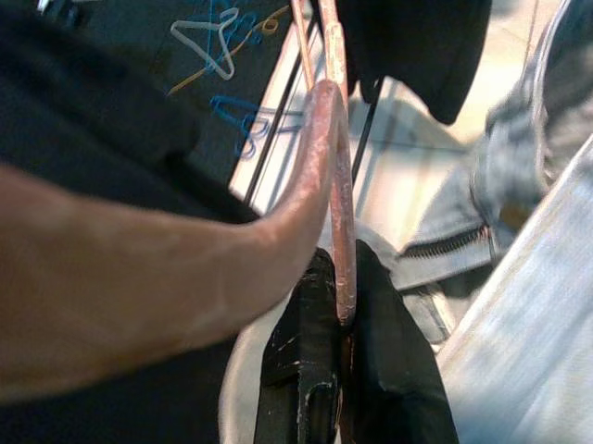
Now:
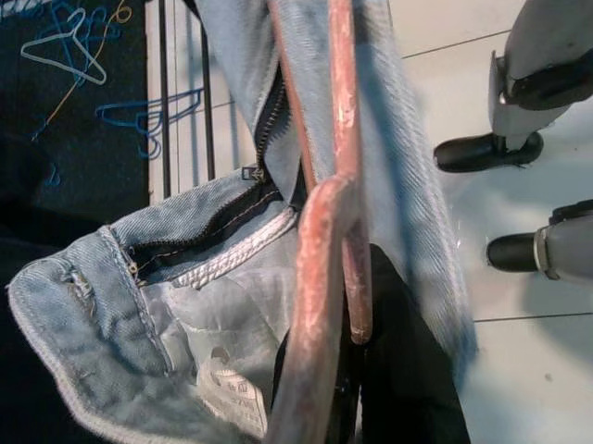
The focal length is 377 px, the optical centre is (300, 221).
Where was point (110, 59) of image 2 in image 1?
[243, 59]
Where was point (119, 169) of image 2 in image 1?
[211, 156]
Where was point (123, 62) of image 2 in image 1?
[253, 66]
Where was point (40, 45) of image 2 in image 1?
[189, 27]
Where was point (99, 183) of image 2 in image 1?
[189, 162]
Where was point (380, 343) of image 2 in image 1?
on the gripper
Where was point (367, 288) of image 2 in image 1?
on the gripper
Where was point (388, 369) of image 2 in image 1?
on the gripper
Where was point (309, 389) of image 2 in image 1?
moved
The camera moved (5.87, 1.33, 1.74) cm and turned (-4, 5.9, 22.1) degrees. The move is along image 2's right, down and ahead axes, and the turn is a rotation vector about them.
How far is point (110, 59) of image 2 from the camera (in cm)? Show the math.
In image 1: (243, 59)
Lens distortion: small
With the camera's turn undone = (243, 59) rotated by (4, -5.9, -22.1) degrees = (135, 66)
Parallax in x = 135 - 110 = 25 px
Pixels from centre = 135 - 300 = -165 px
Depth = (focal length · move right - pixels from centre · move ahead) / parallax = (377 · 5.87 - (-165) · 1.74) / 25 = (2212.99 - (-287.1)) / 25 = 2500.09 / 25 = 100.0 cm
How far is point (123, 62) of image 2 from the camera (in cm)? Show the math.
In image 1: (253, 66)
Lens distortion: small
With the camera's turn undone = (253, 66) rotated by (4, -5.9, -22.1) degrees = (148, 69)
Parallax in x = 148 - 123 = 25 px
Pixels from centre = 148 - 300 = -152 px
Depth = (focal length · move right - pixels from centre · move ahead) / parallax = (377 · 5.87 - (-152) · 1.74) / 25 = (2212.99 - (-264.48)) / 25 = 2477.47 / 25 = 99.1 cm
